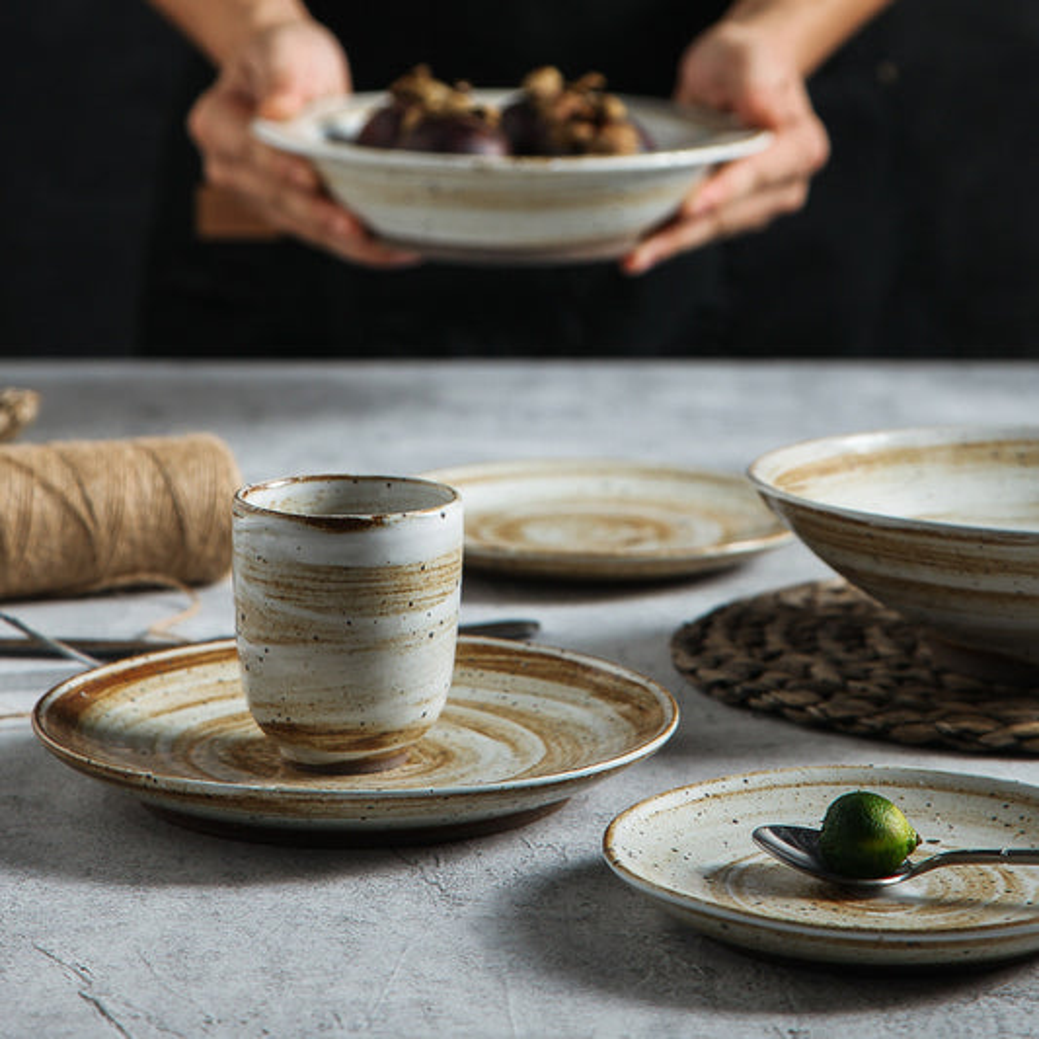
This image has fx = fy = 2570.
real length of the plate rim near 336,794 (centimetres) = 19.7
real length of the deep ceramic bowl near 513,184 (centimetres) = 26.5
the ceramic cup width (centimetres) = 7.0
the plate rim near 336,794 vs the deep ceramic bowl near 513,184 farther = deep ceramic bowl
width across the green lime (centimetres) = 2.9
distance from camera to the ceramic cup (centimetres) = 82.0
